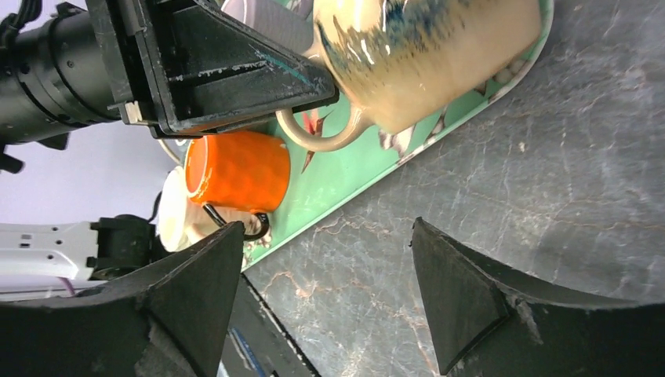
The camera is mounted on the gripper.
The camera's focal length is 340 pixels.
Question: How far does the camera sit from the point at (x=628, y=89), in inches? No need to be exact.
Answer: About 6 in from the camera.

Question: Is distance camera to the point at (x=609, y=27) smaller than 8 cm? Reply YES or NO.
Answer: NO

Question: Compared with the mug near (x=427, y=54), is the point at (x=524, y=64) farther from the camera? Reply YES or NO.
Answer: YES

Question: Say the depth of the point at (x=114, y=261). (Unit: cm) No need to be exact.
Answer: Close to 43 cm.

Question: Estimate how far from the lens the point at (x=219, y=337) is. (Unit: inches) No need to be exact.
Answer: I'd estimate 5 in.

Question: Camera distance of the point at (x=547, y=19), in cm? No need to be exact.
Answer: Maybe 17 cm.

